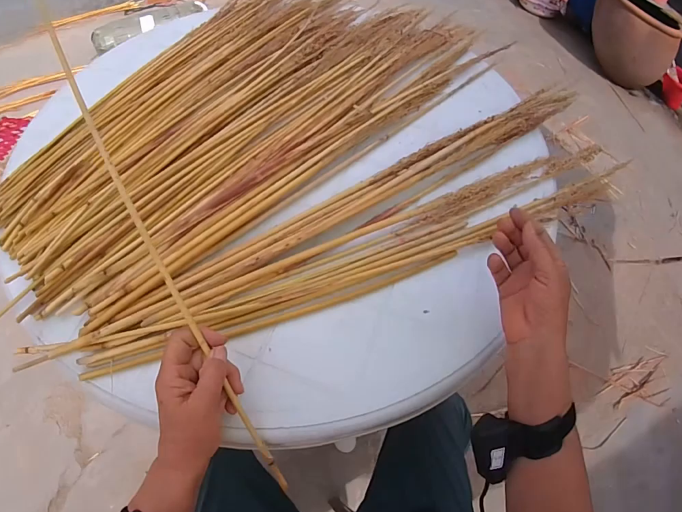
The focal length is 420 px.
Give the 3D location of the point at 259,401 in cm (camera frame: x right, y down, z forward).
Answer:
(-7.3, 13.9, 37.8)

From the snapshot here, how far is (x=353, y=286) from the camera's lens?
0.445 m

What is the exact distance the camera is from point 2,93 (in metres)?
1.700

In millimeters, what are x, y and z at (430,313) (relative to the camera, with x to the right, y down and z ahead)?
(98, 61, 444)

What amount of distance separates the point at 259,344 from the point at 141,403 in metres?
0.134

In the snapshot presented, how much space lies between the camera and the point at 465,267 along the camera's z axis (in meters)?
0.478

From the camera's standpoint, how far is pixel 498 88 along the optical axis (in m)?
0.688

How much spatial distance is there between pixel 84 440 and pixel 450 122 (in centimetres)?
115.7

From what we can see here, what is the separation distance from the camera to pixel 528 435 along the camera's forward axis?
33.4cm

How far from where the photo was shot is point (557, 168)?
57.4 centimetres

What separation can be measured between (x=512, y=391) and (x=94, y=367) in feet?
1.377

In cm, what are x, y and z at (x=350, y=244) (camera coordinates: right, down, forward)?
(1.1, -1.3, 47.1)

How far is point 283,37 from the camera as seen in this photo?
68.8cm

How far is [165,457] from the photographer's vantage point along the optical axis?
294 mm

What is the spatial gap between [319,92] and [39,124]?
479 mm

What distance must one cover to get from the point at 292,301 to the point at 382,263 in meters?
0.108

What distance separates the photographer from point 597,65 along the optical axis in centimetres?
231.7
